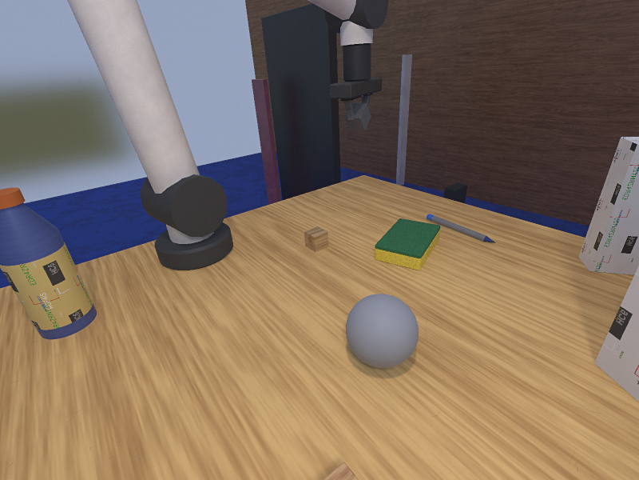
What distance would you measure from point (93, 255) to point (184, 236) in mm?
2450

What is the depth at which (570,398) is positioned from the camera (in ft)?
0.949

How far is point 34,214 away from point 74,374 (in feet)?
0.571

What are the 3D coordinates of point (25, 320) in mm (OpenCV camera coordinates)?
(-376, 103, 428)

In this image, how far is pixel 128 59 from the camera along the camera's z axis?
38.6cm

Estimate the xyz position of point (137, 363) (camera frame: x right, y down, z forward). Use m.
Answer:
(-0.192, 0.130, 0.353)

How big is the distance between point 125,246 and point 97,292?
241.2cm

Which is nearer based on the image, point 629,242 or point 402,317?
point 402,317

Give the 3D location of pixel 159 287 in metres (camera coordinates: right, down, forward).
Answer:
(-0.228, 0.068, 0.476)

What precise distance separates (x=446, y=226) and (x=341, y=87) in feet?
1.193

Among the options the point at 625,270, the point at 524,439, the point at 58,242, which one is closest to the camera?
the point at 524,439

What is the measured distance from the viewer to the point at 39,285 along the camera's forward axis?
362 mm

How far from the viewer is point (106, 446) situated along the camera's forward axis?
0.904 ft

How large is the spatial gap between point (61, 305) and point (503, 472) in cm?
46.0

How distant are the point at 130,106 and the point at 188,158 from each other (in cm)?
9.3

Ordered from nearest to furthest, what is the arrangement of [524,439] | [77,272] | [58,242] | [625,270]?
1. [524,439]
2. [58,242]
3. [77,272]
4. [625,270]

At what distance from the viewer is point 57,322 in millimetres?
386

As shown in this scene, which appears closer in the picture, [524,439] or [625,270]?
[524,439]

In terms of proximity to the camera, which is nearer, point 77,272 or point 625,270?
point 77,272

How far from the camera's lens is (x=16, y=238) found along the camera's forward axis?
0.340 m

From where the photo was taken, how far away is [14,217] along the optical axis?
1.120ft

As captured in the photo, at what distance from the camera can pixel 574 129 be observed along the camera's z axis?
2.290m

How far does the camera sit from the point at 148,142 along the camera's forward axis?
0.434m
